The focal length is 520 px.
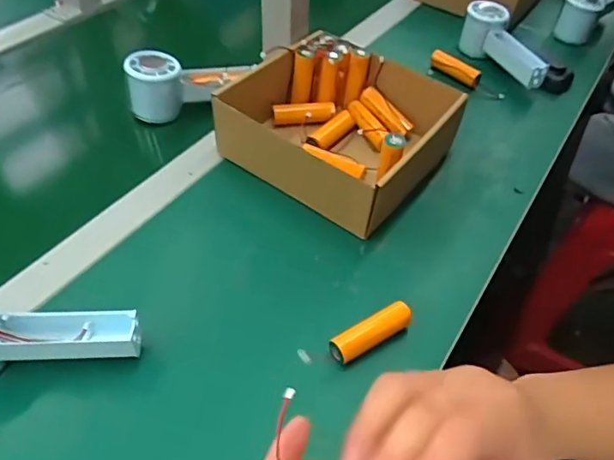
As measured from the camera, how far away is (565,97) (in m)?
0.692

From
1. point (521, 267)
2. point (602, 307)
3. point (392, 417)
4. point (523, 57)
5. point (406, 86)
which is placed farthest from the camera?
point (602, 307)

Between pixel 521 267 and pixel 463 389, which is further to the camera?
pixel 521 267

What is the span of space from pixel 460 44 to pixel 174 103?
1.371 ft

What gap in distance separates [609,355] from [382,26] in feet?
3.471

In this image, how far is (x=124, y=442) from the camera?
422mm

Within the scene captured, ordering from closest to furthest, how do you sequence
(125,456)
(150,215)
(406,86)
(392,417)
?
(392,417) < (125,456) < (150,215) < (406,86)

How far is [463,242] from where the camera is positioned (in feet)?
1.642

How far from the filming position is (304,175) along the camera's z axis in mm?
491

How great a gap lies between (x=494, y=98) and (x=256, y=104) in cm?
31.6

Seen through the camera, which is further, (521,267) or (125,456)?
(521,267)

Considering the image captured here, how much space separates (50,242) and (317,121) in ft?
2.162

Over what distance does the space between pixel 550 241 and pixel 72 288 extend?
95.9 cm

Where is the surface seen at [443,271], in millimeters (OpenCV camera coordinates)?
(128, 39, 472)

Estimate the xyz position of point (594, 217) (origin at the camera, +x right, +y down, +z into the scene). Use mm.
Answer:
(516, -22, 901)

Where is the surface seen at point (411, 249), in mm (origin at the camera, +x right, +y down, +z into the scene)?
(100, 19, 488)

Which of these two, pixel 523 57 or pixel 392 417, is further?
pixel 523 57

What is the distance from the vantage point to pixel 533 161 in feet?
1.923

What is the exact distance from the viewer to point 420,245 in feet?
1.615

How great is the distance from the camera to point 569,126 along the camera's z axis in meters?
0.658

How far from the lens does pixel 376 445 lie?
255 millimetres

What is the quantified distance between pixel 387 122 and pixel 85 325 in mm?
378

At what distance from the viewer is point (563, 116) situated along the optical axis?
67.3 cm
